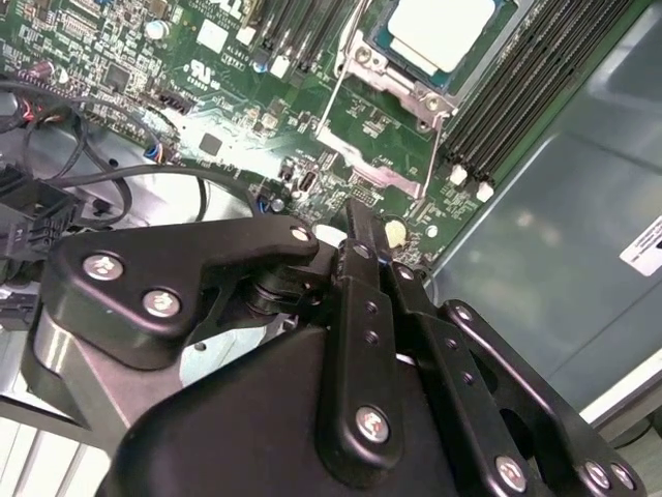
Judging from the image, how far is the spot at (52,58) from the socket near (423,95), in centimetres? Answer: The real-world distance between the spot at (52,58) and the socket near (423,95) is approximately 20.1 cm.
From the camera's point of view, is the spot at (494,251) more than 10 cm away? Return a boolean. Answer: True
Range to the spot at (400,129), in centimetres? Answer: From the lens, the spot at (400,129) is about 23.9 cm away.
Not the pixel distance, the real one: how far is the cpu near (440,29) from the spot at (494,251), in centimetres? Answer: The distance from the cpu near (440,29) to the spot at (494,251) is 12.3 cm.
